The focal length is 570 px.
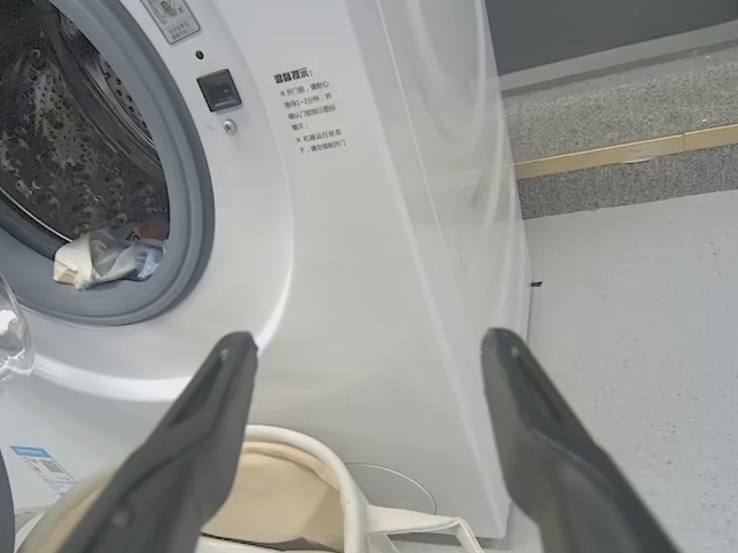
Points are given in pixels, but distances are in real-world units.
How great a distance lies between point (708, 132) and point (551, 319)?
16.02 inches

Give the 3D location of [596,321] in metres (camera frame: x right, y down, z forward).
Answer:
(0.309, 0.062, 0.775)

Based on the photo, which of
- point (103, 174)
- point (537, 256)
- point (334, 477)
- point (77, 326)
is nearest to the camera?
point (334, 477)

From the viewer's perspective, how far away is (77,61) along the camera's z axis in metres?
0.75

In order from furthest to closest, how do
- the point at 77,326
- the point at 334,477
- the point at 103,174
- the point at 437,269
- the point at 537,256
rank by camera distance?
the point at 537,256 > the point at 103,174 > the point at 77,326 > the point at 334,477 > the point at 437,269

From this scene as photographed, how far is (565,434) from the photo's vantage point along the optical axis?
0.08m

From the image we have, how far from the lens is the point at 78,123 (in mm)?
748

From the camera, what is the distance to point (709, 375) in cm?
64.9

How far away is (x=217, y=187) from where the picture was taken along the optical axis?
15.48 inches

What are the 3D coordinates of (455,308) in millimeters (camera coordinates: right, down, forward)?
(63, 23, 419)

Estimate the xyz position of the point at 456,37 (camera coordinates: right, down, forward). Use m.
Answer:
(0.076, -0.212, 0.496)

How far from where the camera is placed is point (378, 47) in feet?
1.04

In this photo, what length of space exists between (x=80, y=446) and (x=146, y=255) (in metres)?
0.28

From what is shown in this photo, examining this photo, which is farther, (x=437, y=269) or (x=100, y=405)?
(x=100, y=405)

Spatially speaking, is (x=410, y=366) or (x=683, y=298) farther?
(x=683, y=298)

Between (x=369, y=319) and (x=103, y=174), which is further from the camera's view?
(x=103, y=174)

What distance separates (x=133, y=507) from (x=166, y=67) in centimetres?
33.2

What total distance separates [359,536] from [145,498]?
0.34m

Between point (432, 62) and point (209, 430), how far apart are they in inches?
15.13

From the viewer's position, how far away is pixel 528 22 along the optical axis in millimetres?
1118

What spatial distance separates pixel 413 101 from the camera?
0.36 metres

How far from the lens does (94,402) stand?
22.54 inches

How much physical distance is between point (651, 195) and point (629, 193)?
3.6cm
